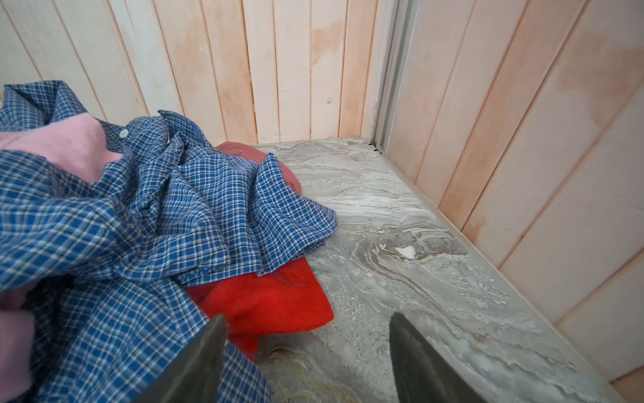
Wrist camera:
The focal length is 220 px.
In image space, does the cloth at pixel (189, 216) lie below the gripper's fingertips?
No.
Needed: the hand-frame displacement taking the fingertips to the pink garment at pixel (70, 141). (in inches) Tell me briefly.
Head 7.1 inches left, 1.8 inches up and 4.4 inches forward.
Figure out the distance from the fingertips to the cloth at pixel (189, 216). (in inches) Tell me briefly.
Approximately 4.3 inches.
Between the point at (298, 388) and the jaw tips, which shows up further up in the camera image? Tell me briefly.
The jaw tips are further up in the camera image.
